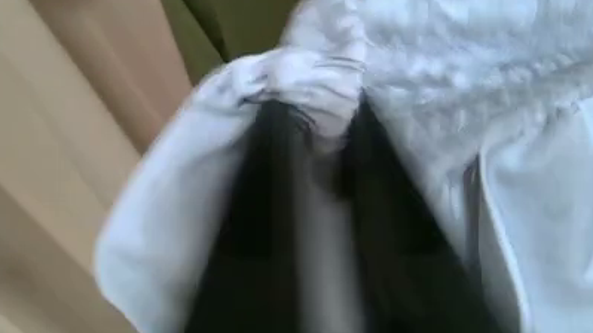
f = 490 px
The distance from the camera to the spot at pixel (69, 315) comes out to 0.78 m.
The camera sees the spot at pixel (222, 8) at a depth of 0.54 m.
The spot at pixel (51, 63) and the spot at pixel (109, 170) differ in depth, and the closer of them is the spot at pixel (51, 63).
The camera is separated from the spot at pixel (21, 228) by 0.69 m.
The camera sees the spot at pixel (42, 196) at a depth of 0.69 m.
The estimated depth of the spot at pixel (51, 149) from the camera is 0.64 m.
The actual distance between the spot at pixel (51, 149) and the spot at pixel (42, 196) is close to 0.09 m.
